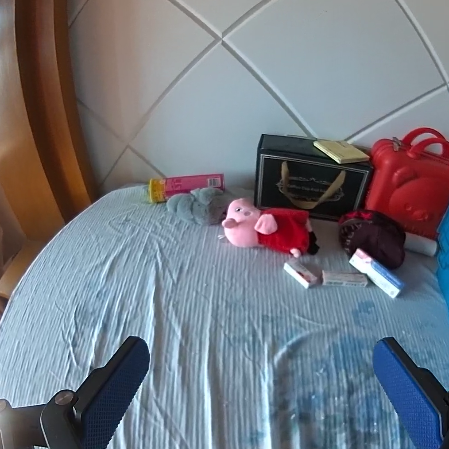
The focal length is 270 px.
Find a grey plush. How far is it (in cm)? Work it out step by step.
Location: (204, 207)
Opposite edges: (199, 188), (199, 224)
Span in pixels = 224 - 188 = 36 px
Actual span ~ 9.2 cm
Depth = focal length * actual span / span in pixels = 270 * 9.2 / 36 = 69.0 cm
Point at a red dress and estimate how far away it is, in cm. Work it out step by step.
Location: (290, 235)
Opposite edges: (282, 252), (286, 209)
Span in pixels = sqrt((286 - 282)**2 + (252 - 209)**2) = 43 px
Actual span ~ 9.4 cm
Depth = focal length * actual span / span in pixels = 270 * 9.4 / 43 = 59.0 cm
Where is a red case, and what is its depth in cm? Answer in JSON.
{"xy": [413, 185], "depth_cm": 57.5}
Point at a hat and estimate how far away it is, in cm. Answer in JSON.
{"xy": [371, 231], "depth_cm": 60.2}
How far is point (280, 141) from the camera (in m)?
0.65
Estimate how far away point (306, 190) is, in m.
0.67
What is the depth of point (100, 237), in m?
0.63
